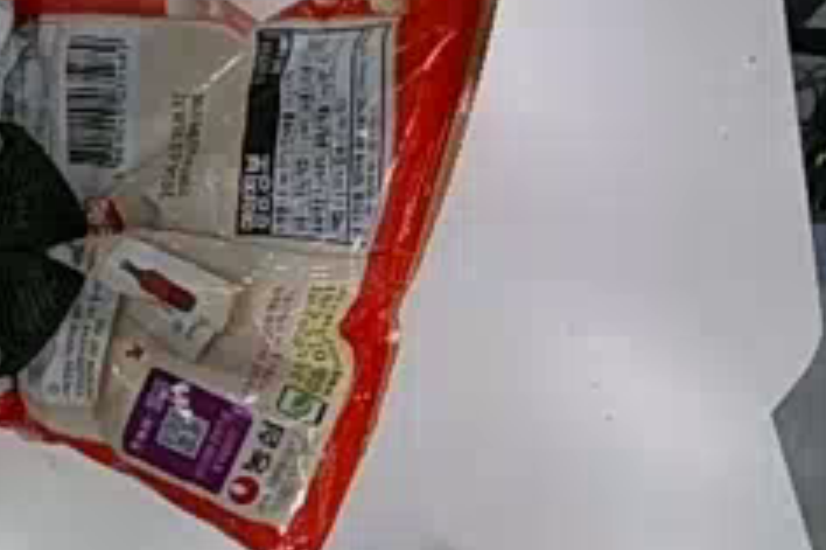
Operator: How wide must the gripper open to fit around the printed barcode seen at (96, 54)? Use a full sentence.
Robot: From the image, the width of the printed barcode seen at (96, 54) is estimated at 0.7 in.
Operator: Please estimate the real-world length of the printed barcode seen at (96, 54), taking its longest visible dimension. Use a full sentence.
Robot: The actual length of the printed barcode seen at (96, 54) is close to 1.5 in.
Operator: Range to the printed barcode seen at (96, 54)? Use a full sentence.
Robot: Judging by eye, the printed barcode seen at (96, 54) is 8.7 in from the camera.
